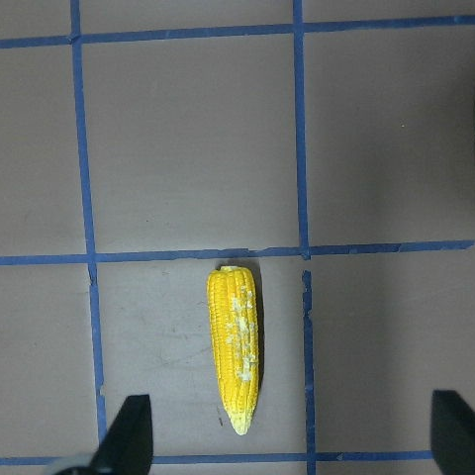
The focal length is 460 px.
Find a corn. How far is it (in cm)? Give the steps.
Pixel: (231, 284)
Edge pixels: (229, 266), (241, 434)
Span in the image = √((241 − 229)² + (434 − 266)²) = 168 px
True span ≈ 18.5 cm
Distance = focal length × true span / span in the image = 460 × 18.5 / 168 = 50.7 cm
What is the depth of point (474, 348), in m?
0.515
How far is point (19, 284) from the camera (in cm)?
52.4
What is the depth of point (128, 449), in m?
0.120
